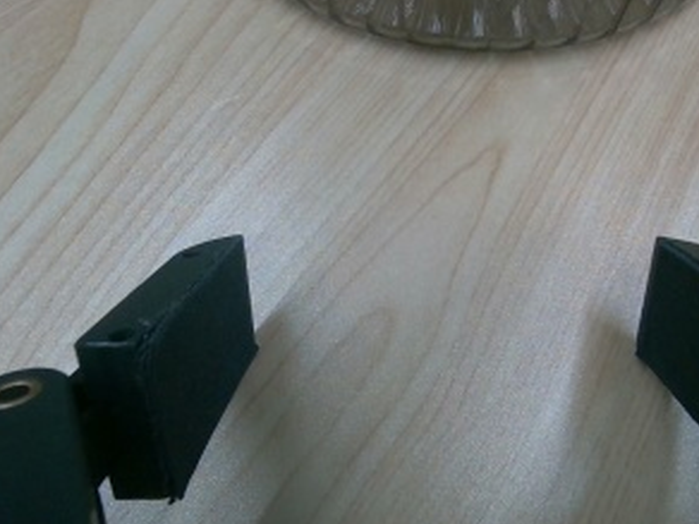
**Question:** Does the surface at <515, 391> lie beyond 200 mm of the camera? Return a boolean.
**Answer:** false

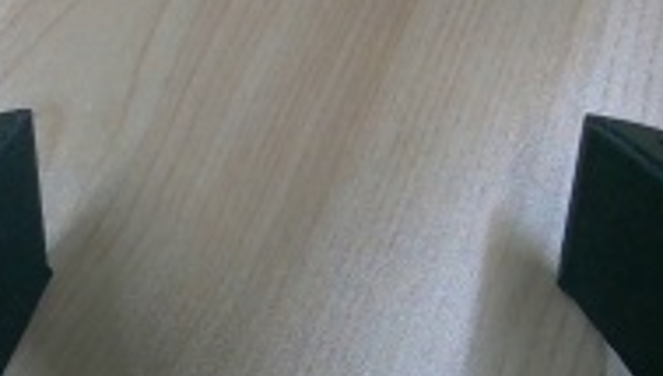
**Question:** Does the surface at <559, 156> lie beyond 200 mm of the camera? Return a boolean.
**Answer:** false

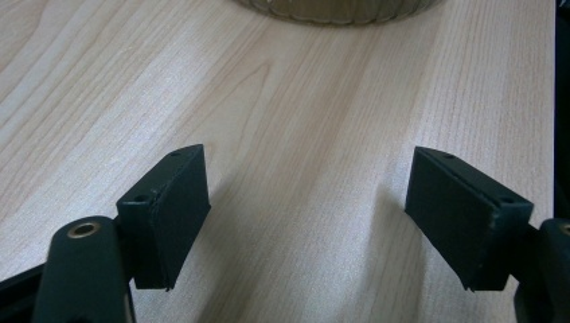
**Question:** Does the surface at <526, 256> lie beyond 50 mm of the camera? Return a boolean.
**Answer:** true

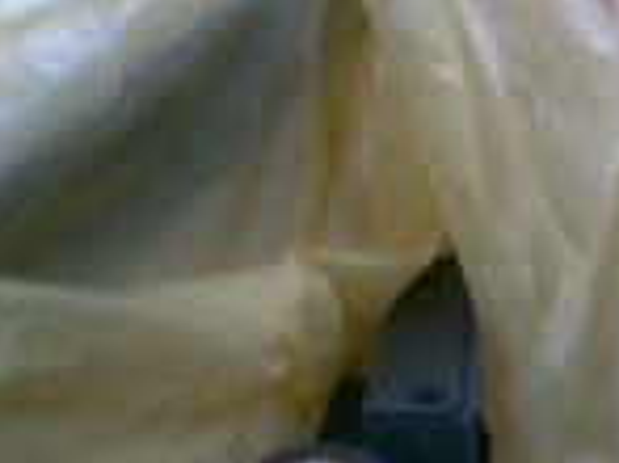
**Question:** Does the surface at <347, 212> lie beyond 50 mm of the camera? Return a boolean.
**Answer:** true

